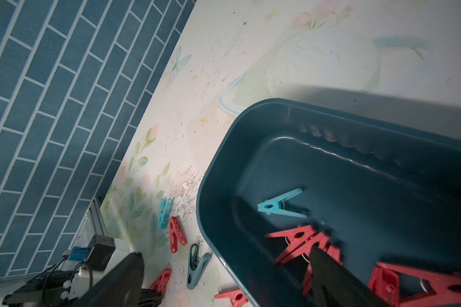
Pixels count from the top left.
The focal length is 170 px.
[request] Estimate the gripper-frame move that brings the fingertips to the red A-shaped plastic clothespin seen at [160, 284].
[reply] Left by 4.1in / down by 8.5in / forward by 4.3in.
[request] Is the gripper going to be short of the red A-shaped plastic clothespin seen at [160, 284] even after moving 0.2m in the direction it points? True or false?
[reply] False.
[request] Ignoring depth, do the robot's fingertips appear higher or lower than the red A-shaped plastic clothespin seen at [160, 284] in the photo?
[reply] Higher.
